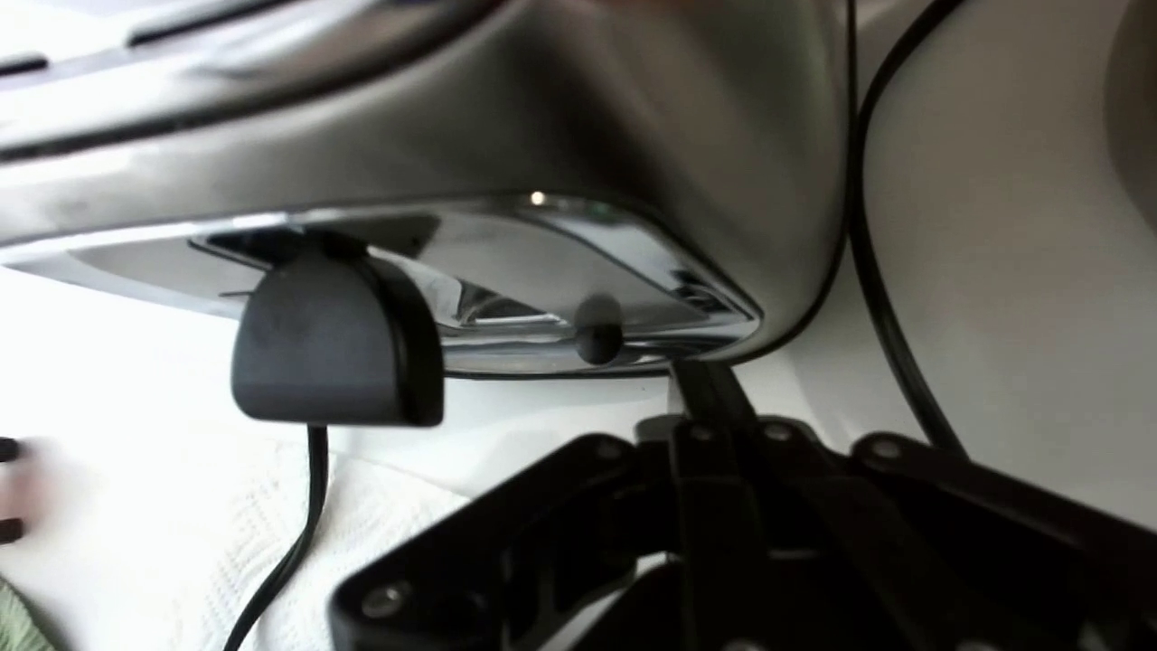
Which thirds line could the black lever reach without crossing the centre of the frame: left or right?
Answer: left
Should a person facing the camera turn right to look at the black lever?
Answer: yes
